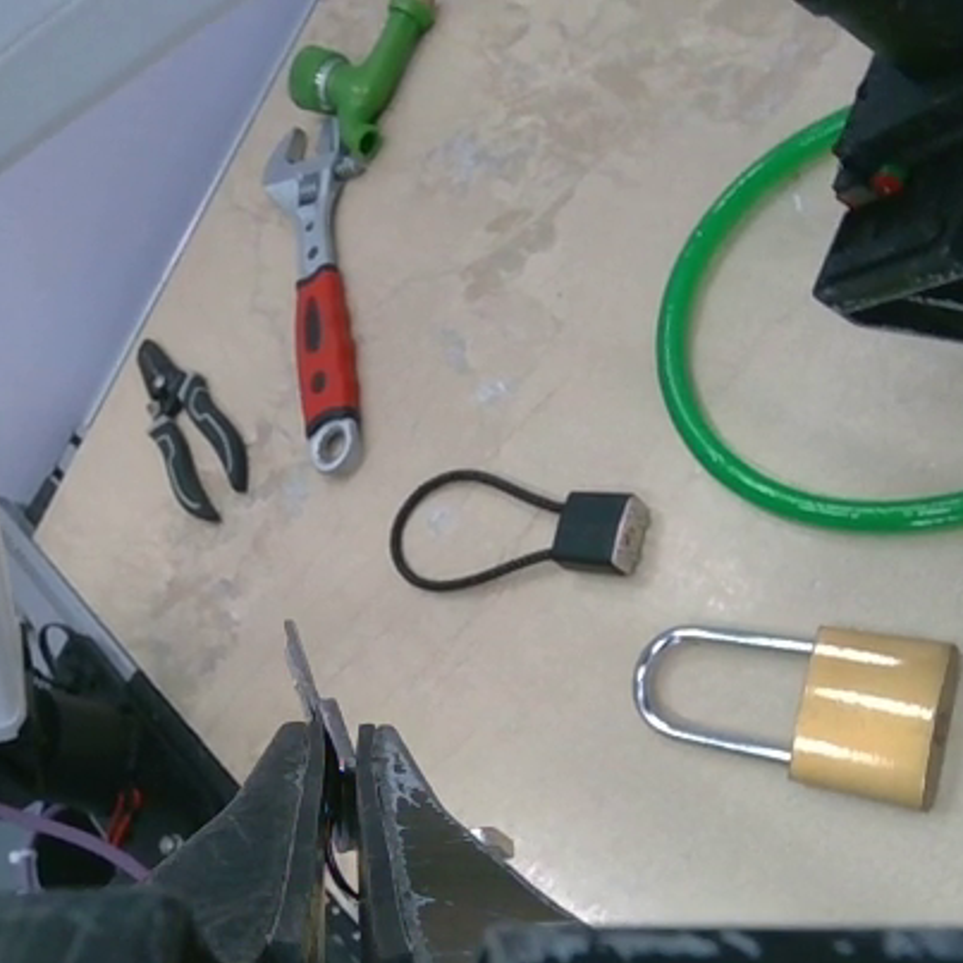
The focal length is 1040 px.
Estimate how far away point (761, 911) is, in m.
0.374
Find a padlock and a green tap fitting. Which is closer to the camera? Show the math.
Padlock: pixel (863, 749), depth ≈ 34.9 cm
Green tap fitting: pixel (342, 87), depth ≈ 62.6 cm
Comparison: 34.9 < 62.6
Answer: padlock
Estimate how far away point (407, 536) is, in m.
0.531
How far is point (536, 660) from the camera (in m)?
0.463
